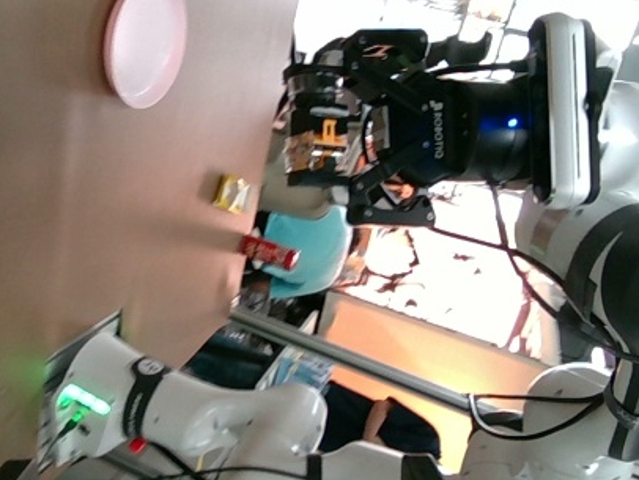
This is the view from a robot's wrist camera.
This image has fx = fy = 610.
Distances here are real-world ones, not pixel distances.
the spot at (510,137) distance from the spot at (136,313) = 34.3 in.
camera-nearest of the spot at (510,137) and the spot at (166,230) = The spot at (510,137).
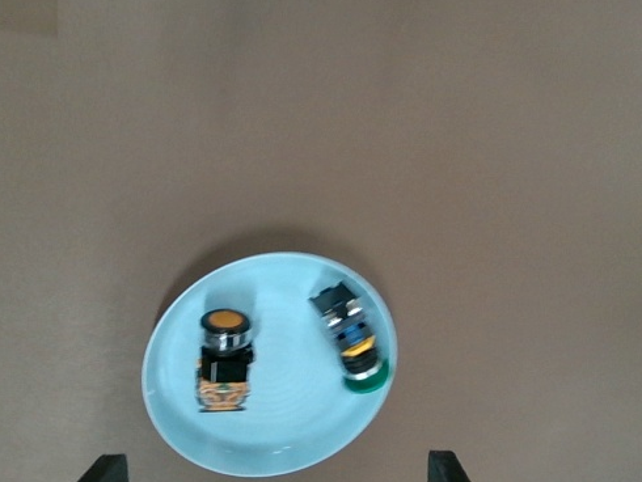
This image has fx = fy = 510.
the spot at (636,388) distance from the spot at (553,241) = 8.1 in.
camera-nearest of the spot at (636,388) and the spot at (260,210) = The spot at (260,210).
